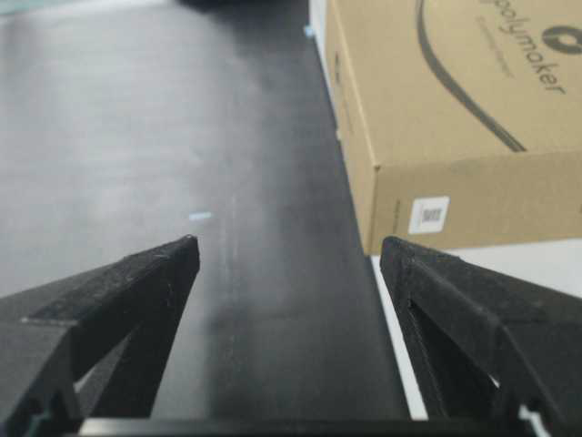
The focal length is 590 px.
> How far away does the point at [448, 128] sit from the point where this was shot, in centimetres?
33.1 centimetres.
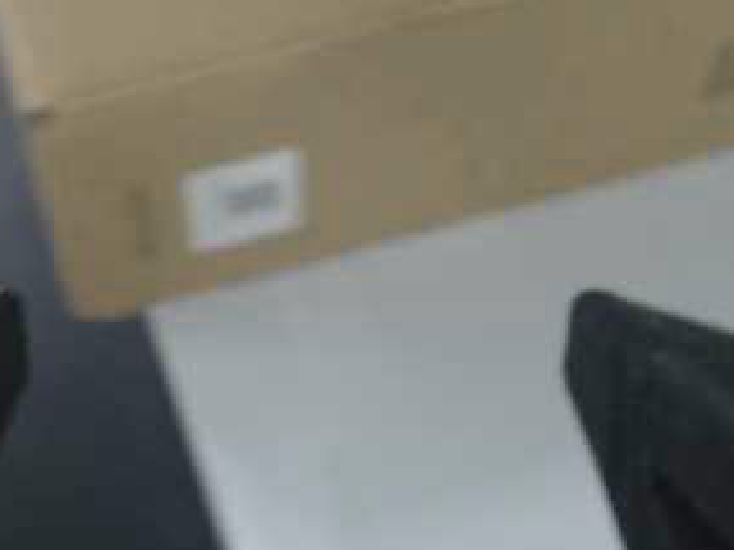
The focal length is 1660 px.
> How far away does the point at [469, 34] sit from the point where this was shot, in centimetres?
28.2 centimetres.
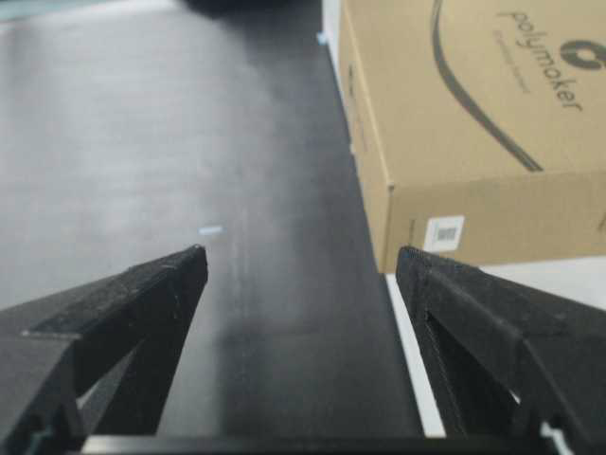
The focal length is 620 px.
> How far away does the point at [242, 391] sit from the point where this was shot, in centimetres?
39.3 centimetres.
